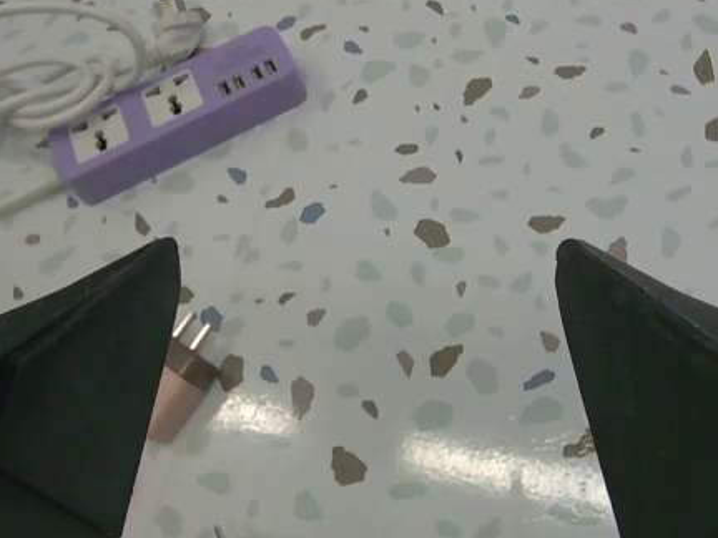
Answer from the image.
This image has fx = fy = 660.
Gripper tips nearest to the plug at [186, 379] or the purple power strip at [243, 83]?
The plug.
